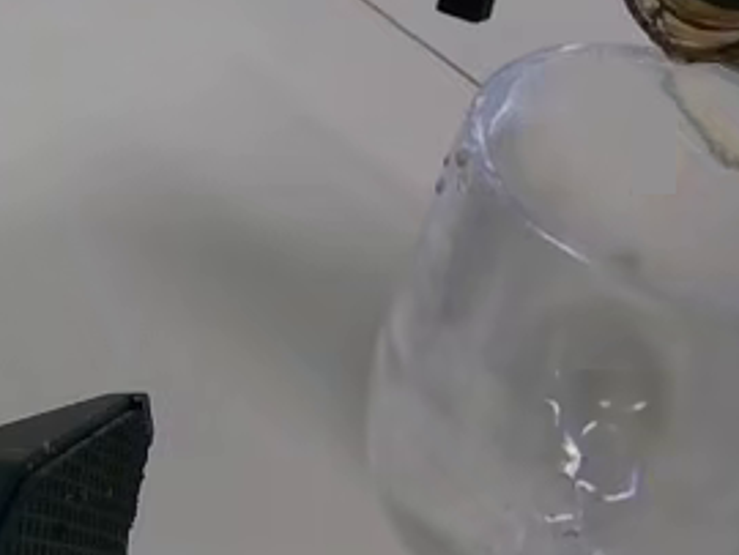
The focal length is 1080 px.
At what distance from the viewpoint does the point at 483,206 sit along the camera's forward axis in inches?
5.28

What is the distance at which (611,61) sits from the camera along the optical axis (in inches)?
5.94

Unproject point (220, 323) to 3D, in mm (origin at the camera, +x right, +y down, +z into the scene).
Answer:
(-49, 16, 358)

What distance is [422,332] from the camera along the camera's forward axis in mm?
149

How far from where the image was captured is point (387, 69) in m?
0.494

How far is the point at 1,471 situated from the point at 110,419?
0.019 m

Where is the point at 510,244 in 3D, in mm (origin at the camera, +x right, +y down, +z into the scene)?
(17, -4, 131)

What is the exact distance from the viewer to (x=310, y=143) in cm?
44.4

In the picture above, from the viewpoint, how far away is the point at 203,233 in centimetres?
39.4

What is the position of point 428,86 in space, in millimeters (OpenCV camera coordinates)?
(27, -85, 486)

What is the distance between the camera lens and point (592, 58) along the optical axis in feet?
0.492

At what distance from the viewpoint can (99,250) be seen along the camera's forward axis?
38.4 centimetres

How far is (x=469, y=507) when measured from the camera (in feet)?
0.493

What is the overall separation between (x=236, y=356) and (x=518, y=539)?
0.681 ft
